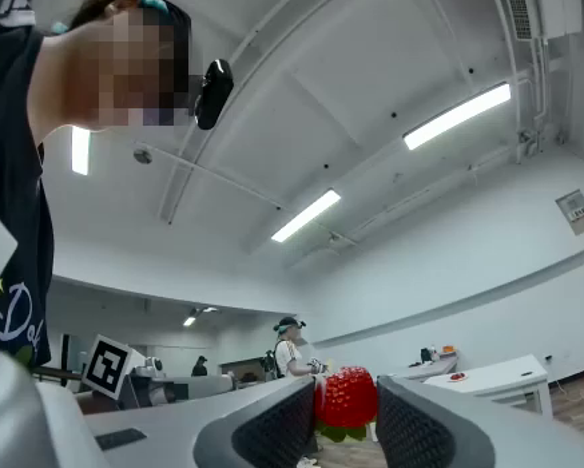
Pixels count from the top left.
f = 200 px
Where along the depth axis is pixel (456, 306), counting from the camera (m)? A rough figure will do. around 2.01 m
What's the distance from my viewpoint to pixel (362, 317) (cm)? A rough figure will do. around 306 cm
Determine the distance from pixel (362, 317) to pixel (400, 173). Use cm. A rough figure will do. around 242 cm
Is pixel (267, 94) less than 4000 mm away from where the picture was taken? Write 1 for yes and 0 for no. 1
